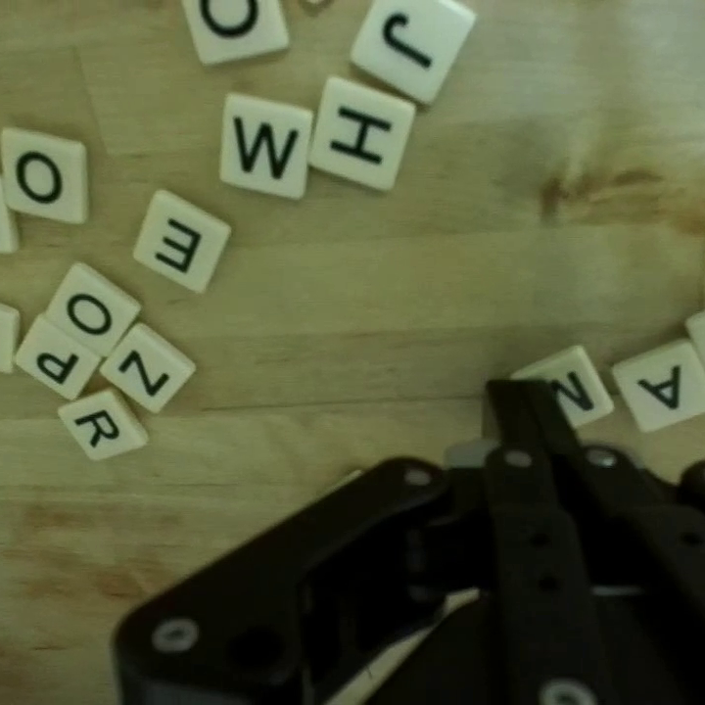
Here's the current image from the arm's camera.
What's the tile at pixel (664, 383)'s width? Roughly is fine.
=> The width of the tile at pixel (664, 383) is 18 mm.
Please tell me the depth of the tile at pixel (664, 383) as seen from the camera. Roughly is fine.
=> The range from the camera to the tile at pixel (664, 383) is 166 mm.
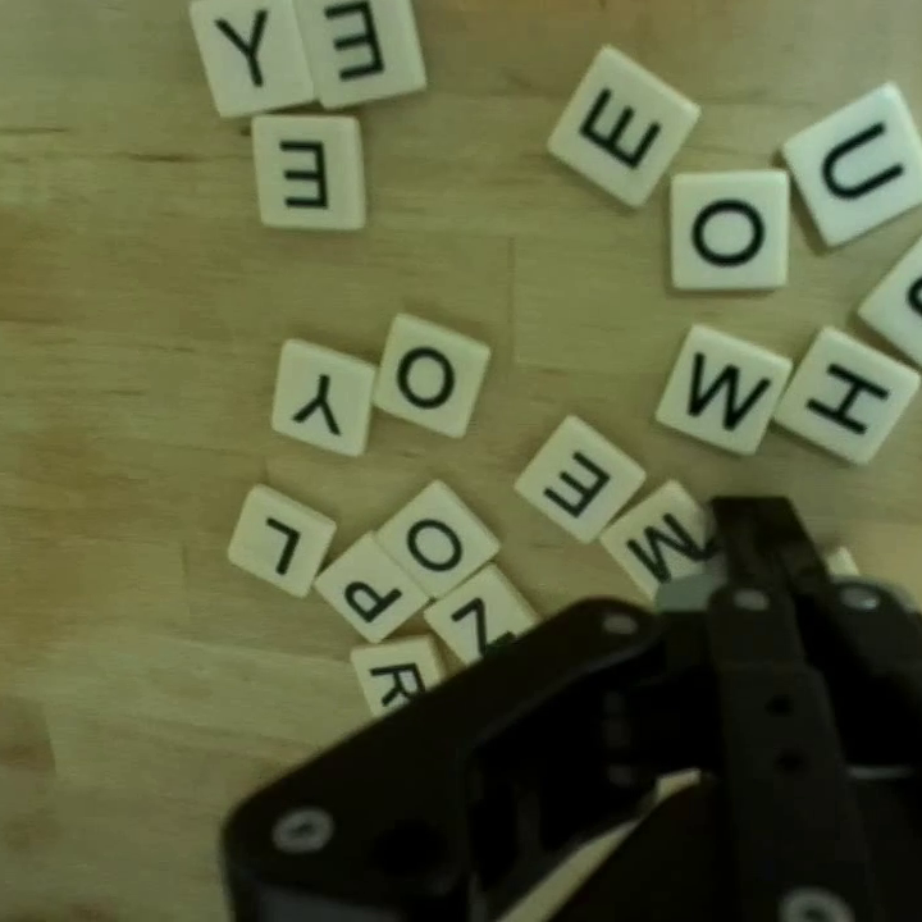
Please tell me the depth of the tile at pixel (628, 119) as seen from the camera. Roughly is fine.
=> The range from the camera to the tile at pixel (628, 119) is 151 mm.
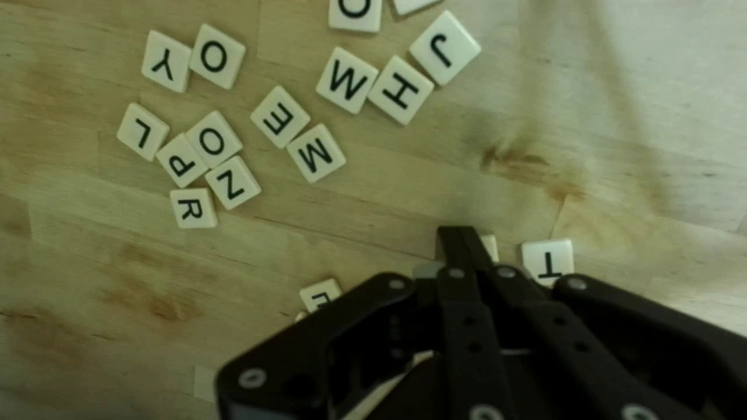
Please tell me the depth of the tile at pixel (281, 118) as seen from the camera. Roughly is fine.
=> The range from the camera to the tile at pixel (281, 118) is 172 mm.
